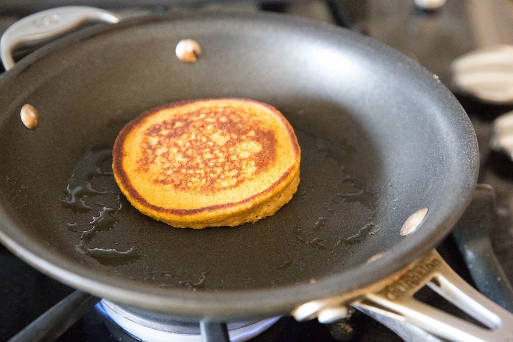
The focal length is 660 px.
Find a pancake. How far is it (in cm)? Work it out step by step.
Pixel: (207, 163)
Edge pixels: (112, 164), (298, 160)
Span in the image = sqrt((298 - 112)^2 + (164 - 160)^2) = 186 px
Actual span ≈ 11.5 cm
Depth = focal length * actual span / span in the image = 660 * 11.5 / 186 = 40.8 cm
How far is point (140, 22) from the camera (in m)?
0.463
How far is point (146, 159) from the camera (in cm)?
41.1
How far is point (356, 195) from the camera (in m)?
0.413
